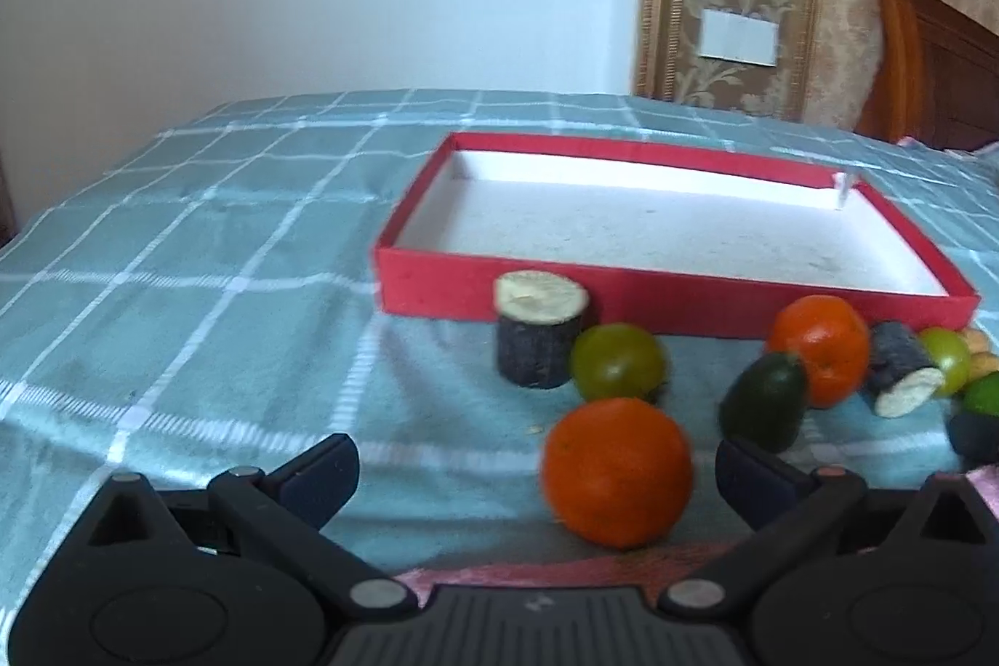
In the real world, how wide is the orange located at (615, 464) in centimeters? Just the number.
4.0
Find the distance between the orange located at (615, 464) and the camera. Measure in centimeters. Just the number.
12.9
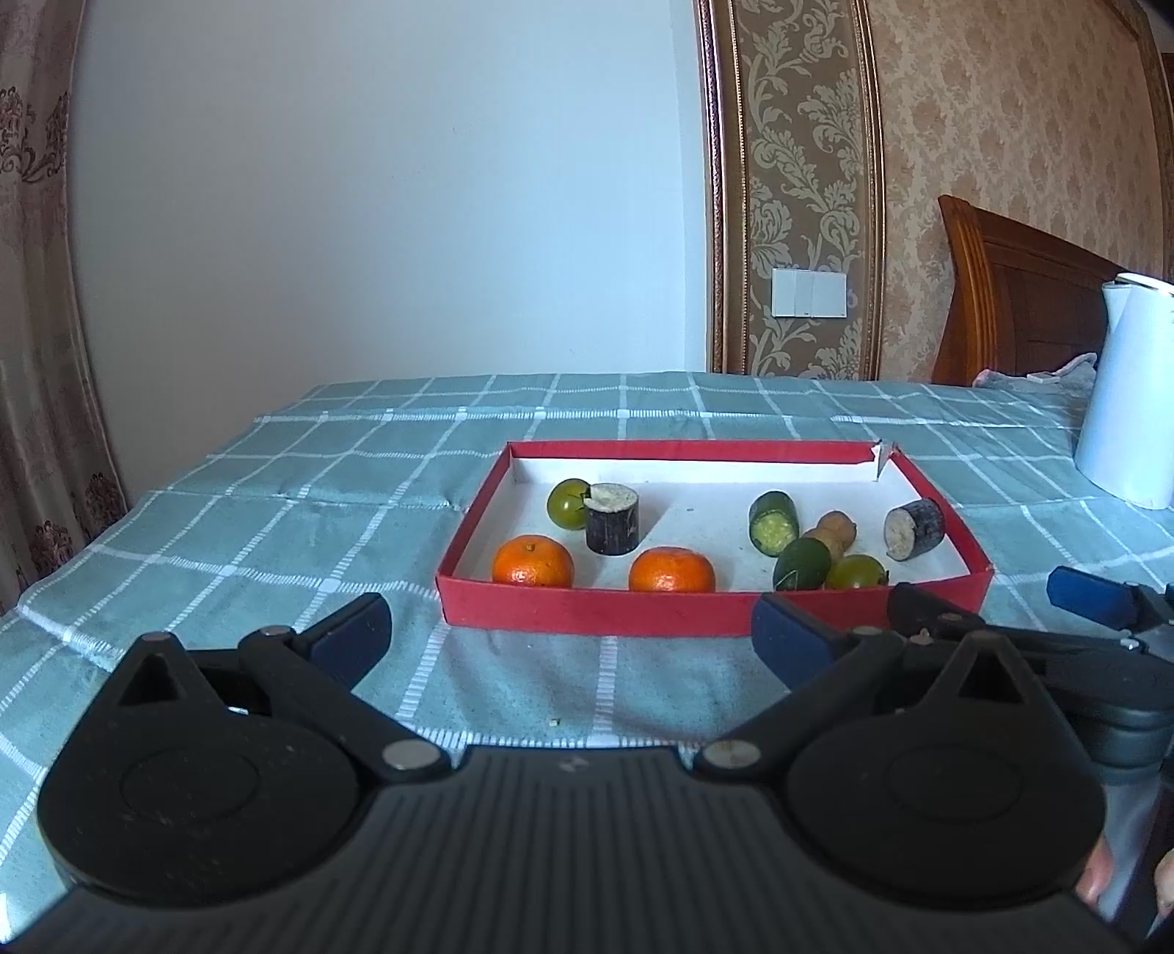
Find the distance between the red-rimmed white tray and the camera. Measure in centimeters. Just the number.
40.8
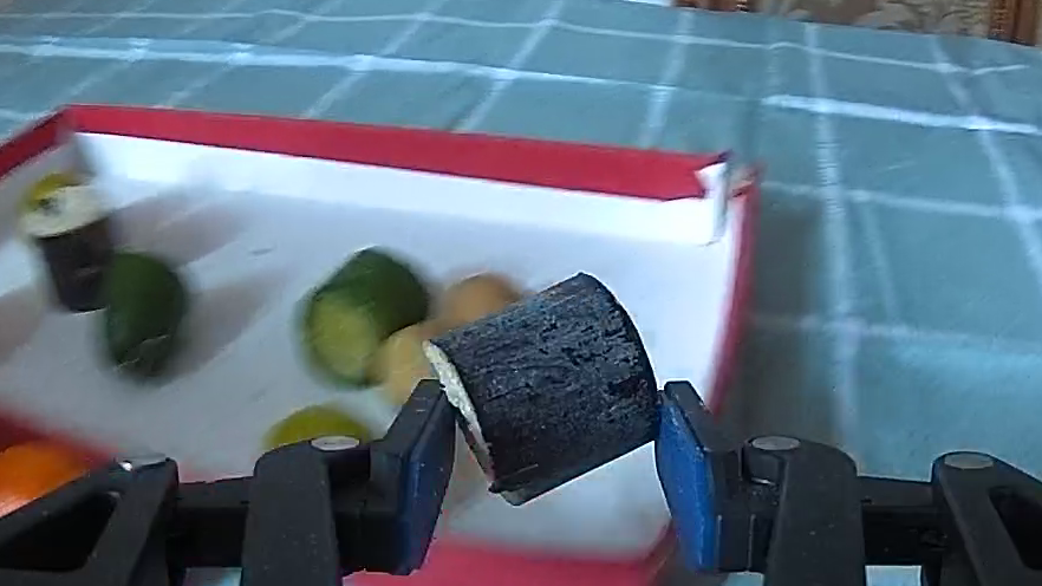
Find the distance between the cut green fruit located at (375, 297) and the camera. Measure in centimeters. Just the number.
24.9
